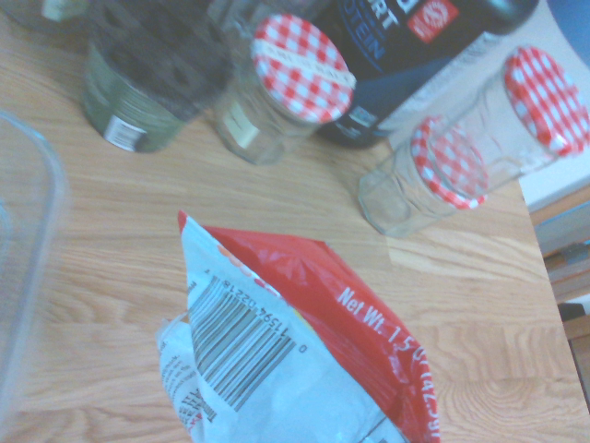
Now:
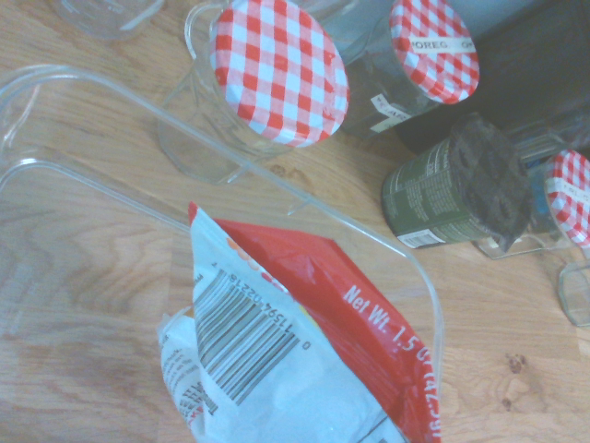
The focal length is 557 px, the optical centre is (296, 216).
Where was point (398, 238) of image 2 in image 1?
[101, 137]
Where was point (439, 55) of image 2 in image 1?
out of view
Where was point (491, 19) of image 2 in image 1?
out of view
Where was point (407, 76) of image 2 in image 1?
out of view
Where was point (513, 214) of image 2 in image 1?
[194, 80]
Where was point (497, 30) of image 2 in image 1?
out of view
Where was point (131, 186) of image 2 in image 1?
out of view
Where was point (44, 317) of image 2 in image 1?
out of view
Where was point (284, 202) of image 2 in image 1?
out of view
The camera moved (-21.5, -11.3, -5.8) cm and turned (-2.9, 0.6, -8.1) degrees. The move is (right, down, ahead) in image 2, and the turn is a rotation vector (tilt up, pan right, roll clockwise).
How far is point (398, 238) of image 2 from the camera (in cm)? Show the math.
Match in image 1: (101, 137)
Lens distortion: small
With the camera's turn undone = (101, 137) rotated by (2.9, -0.6, 8.1) degrees = (108, 80)
Disparity in x = 108 − 398 = -290 px
Pixels from centre = 108 − 296 = -188 px
Depth = (focal length × move right − pixels from centre × move ahead) / disparity = (557 × (-21.5) − (-188) × (-5.8)) / (-290) = (-11975.5 − 1090.4) / (-290) = -13065.9 / (-290) = 45.1 cm
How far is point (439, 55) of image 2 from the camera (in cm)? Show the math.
Match in image 1: out of view, so can't triangulate
Depth ≈ 38.1 cm
